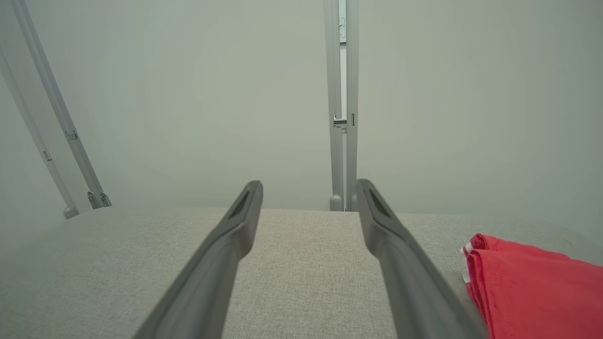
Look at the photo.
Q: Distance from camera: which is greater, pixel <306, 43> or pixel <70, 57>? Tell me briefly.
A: pixel <70, 57>
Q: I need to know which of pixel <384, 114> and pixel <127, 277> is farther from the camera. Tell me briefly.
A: Pixel <384, 114>, I'd say.
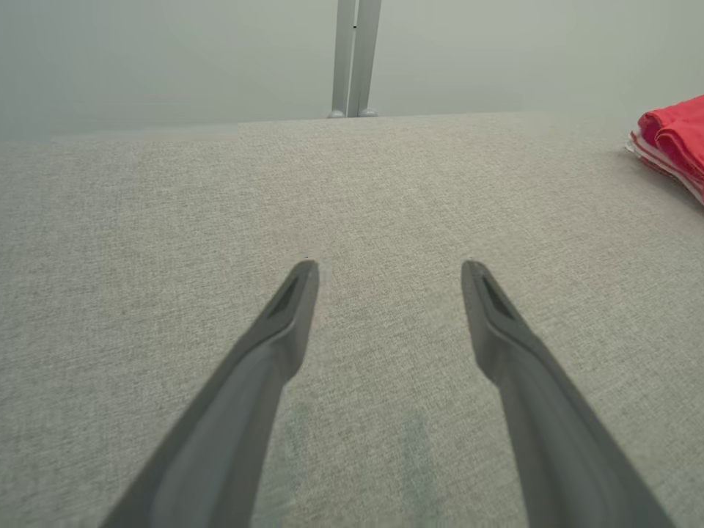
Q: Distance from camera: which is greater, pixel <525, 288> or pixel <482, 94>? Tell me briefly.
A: pixel <482, 94>
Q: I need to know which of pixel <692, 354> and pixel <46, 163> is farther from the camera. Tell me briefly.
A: Pixel <46, 163>, I'd say.
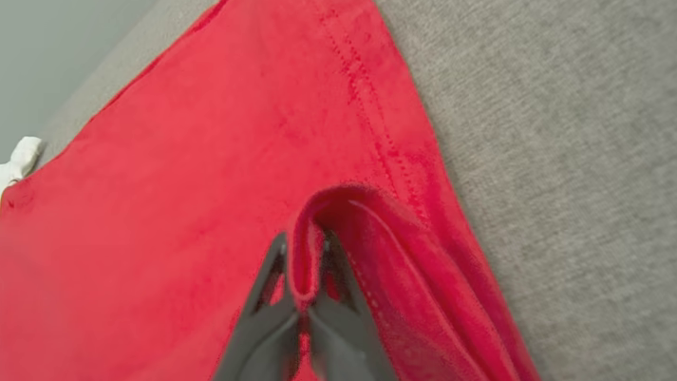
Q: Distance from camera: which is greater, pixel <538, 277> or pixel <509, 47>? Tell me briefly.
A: pixel <509, 47>
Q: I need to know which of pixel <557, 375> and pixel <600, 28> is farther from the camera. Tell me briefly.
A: Pixel <600, 28>, I'd say.
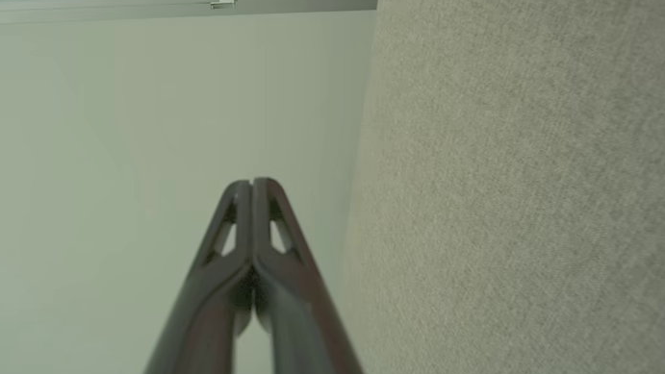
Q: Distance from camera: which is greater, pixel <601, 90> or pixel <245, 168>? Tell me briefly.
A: pixel <245, 168>
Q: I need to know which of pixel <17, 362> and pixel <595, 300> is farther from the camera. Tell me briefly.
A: Pixel <17, 362>, I'd say.
